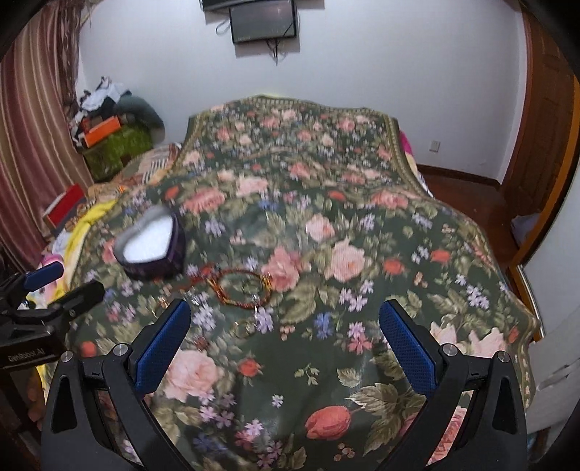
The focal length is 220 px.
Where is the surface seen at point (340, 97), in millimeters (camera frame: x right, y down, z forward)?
(381, -944, 1233)

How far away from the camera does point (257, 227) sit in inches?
10.66

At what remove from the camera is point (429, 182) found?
142.5cm

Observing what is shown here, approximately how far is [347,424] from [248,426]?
0.072m

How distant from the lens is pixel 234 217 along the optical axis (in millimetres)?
275

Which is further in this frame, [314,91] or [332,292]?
[314,91]

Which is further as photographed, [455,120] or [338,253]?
[455,120]

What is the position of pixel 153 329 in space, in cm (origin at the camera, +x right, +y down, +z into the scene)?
(-5.5, 3.8, 7.8)

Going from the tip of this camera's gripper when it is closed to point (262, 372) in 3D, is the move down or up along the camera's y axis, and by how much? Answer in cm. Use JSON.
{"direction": "down", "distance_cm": 7.0}

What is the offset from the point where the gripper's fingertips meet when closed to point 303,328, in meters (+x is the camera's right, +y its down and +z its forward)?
(0.016, 0.036, 0.044)

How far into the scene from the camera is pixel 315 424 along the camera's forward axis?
0.102m

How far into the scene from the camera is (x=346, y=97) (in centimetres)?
122.6

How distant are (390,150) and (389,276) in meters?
0.626

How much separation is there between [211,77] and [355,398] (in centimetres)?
170.6

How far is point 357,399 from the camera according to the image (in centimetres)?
10.5

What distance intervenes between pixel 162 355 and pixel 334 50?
1.576 meters

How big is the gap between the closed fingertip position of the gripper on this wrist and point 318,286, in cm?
8.2

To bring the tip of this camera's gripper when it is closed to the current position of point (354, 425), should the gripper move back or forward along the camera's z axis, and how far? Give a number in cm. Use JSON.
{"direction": "back", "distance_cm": 3.6}

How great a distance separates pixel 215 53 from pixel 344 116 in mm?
1108

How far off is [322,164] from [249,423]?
535 millimetres

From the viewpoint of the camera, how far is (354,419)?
96 millimetres

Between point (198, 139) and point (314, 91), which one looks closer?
point (198, 139)

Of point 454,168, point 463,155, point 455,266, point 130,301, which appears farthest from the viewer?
point 454,168

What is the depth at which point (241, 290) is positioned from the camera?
230 millimetres

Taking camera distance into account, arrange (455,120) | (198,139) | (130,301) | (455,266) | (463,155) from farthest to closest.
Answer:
(463,155), (455,120), (198,139), (130,301), (455,266)

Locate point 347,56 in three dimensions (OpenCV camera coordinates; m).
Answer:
(0.406, -1.151, 1.009)

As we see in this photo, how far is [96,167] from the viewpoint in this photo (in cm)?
121.1
